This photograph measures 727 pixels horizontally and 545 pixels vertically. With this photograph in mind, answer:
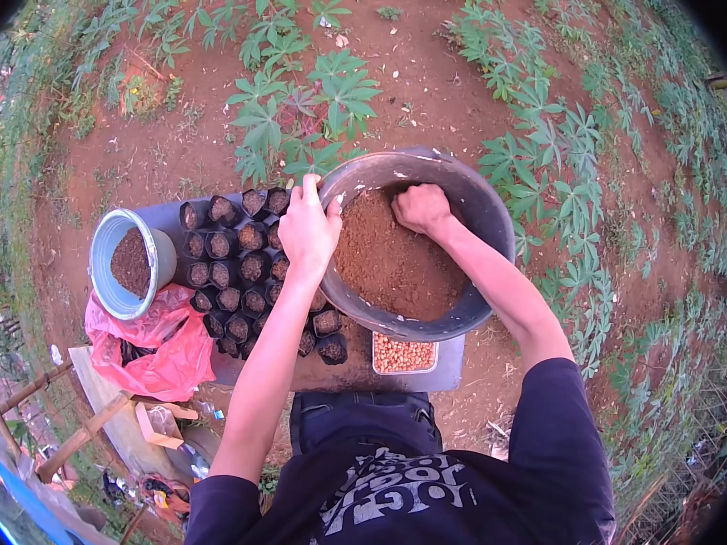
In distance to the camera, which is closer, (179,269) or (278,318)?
(278,318)

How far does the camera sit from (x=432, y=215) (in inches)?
18.45

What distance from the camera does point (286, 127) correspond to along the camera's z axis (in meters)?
1.214

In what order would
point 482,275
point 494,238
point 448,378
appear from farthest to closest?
point 448,378, point 494,238, point 482,275

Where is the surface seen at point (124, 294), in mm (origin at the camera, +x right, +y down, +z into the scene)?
(-623, 53, 528)

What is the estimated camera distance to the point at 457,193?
0.469 meters

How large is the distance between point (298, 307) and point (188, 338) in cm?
45.1

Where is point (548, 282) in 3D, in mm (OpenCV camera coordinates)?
(812, 38, 1027)

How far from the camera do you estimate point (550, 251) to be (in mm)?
1384

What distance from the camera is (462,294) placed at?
19.72 inches

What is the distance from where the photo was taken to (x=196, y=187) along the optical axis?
1291mm

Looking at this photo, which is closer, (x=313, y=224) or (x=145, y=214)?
(x=313, y=224)

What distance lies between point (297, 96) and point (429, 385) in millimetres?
914

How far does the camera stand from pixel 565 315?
1.080 meters

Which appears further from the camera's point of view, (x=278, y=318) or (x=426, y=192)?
(x=426, y=192)

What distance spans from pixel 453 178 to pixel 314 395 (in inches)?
22.48

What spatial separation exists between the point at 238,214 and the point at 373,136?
990 mm

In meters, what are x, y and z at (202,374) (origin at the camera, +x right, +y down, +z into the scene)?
(-0.386, 0.245, 0.560)

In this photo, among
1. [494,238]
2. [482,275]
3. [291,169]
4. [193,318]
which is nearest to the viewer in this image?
[482,275]

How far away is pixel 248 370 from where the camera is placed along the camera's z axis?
303 mm

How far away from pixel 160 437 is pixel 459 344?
1588 millimetres

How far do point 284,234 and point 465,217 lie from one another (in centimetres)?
34.0

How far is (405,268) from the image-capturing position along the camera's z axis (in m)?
0.507
